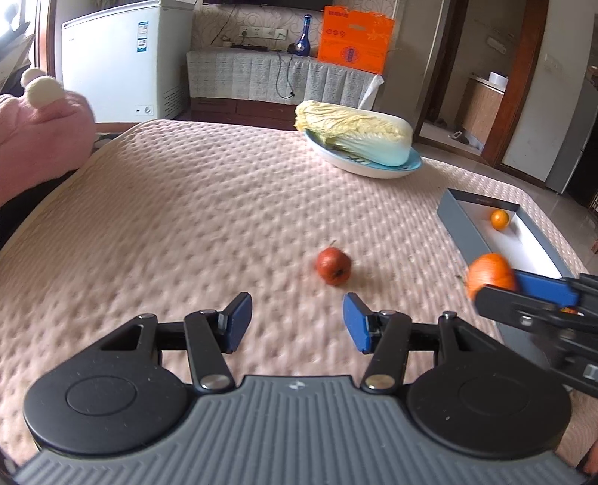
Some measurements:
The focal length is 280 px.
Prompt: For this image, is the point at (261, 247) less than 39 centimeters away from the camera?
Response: yep

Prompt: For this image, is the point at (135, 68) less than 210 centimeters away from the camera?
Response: yep

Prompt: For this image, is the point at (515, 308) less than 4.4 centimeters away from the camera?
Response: nope

